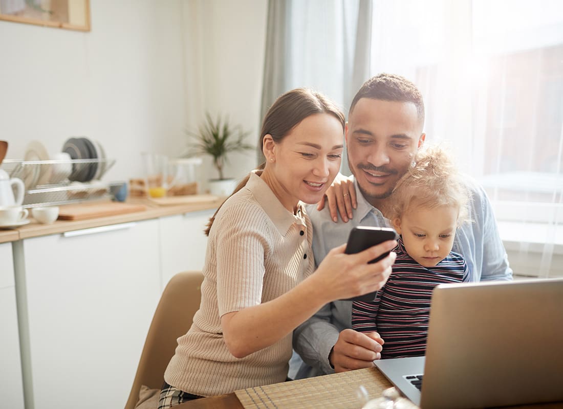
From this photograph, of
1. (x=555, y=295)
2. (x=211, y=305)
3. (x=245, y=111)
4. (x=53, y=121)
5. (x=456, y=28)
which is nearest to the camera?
(x=555, y=295)

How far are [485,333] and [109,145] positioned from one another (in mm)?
2453

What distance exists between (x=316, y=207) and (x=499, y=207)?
0.99 m

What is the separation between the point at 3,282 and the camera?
5.83 ft

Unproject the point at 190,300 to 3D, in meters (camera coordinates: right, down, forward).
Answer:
(-0.27, 0.28, 1.42)

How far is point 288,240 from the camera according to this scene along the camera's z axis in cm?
116

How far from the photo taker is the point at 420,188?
1.16 metres

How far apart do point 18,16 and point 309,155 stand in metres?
1.95

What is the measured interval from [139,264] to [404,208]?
1471mm

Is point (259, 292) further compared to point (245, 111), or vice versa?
point (245, 111)

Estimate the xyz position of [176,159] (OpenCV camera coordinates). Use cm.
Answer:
(-62, -27, 284)

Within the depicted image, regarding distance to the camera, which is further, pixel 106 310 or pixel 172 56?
pixel 172 56

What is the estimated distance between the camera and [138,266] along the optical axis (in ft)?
7.39

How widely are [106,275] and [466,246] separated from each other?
1.52 metres

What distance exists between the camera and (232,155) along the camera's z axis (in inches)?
120

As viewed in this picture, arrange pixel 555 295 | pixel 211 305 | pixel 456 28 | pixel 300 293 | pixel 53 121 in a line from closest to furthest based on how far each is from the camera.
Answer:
pixel 555 295 → pixel 300 293 → pixel 211 305 → pixel 456 28 → pixel 53 121

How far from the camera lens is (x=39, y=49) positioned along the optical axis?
2422 mm

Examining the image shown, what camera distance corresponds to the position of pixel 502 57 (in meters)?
1.96

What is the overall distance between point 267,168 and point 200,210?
1360 millimetres

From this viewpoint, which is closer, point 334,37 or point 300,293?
point 300,293

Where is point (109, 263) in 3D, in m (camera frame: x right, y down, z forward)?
(-0.76, 0.26, 2.13)

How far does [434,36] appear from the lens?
2109 mm

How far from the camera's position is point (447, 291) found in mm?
715
